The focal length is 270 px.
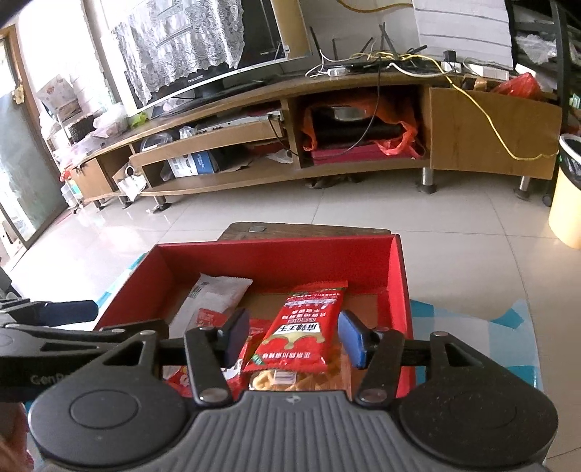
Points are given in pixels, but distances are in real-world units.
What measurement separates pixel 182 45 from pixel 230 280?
3.273ft

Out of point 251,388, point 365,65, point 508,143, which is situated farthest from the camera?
point 365,65

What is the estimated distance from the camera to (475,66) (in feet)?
1.73

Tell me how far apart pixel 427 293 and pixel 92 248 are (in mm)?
1475

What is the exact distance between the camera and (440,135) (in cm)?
59.1

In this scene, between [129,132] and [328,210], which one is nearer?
[328,210]

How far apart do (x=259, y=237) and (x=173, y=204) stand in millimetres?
915

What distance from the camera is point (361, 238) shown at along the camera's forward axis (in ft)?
0.82

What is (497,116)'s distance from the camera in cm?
47.6

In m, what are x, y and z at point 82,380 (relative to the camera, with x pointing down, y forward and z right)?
(0.033, 0.048, -0.054)

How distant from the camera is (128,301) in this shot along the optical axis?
0.855 feet

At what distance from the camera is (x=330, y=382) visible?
6.92 inches

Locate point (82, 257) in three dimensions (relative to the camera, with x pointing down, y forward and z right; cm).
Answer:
(2.8, 110.0, -110.3)

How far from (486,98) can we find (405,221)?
0.43m

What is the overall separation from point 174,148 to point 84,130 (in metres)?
1.02

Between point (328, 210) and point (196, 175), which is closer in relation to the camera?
point (328, 210)

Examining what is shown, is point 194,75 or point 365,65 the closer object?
point 365,65

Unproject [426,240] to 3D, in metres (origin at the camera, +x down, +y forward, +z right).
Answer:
(-0.032, 0.659, 0.352)

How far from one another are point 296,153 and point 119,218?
3.576 feet

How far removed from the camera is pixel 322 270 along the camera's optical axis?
11.01 inches

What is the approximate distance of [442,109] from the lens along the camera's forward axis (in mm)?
540

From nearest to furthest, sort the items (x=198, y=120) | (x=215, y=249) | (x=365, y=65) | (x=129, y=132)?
(x=215, y=249) < (x=365, y=65) < (x=198, y=120) < (x=129, y=132)

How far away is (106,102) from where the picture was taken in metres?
1.13
